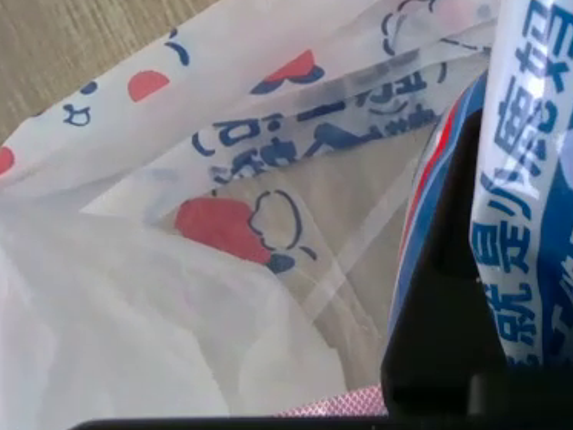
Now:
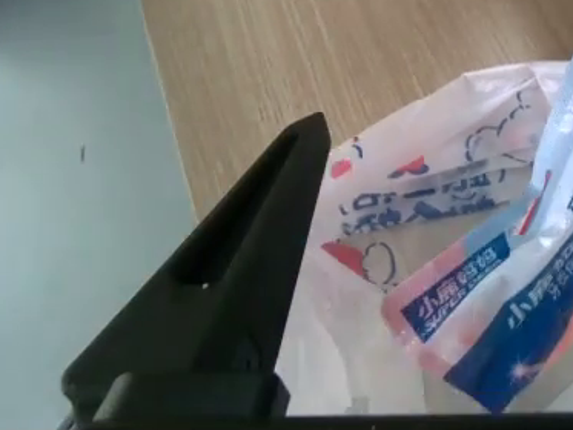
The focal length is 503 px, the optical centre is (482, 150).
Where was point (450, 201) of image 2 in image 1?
[369, 119]
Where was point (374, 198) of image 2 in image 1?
[252, 126]
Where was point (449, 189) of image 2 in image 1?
[365, 101]
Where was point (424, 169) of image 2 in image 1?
[316, 74]
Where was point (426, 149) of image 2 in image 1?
[312, 42]
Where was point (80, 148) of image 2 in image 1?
out of view
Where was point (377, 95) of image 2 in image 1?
out of view
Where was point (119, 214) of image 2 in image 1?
hidden
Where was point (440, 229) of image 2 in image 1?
[360, 160]
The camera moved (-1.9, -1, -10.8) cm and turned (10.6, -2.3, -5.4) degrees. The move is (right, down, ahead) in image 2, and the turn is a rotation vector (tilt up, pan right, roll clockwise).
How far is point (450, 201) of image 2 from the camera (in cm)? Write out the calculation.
Match in image 1: (369, 119)
Lens distortion: small
Corrected for the turn = (369, 119) rotated by (-10.6, 2.3, 5.4) degrees = (389, 203)
Shift in x = 389 - 450 = -61 px
Pixels from centre = 389 - 482 = -93 px
Depth = (focal length * move right - pixels from centre * move ahead) / shift = (503 * (-1.9) - (-93) * (-10.8)) / (-61) = (-955.7 - 1004.4) / (-61) = -1960.1 / (-61) = 32.1 cm
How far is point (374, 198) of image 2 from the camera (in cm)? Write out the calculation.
Match in image 1: (252, 126)
Lens distortion: small
Corrected for the turn = (252, 126) rotated by (-10.6, 2.3, 5.4) degrees = (274, 199)
Shift in x = 274 - 374 = -100 px
Pixels from centre = 274 - 482 = -208 px
Depth = (focal length * move right - pixels from centre * move ahead) / shift = (503 * (-1.9) - (-208) * (-10.8)) / (-100) = (-955.7 - 2246.4) / (-100) = -3202.1 / (-100) = 32.0 cm
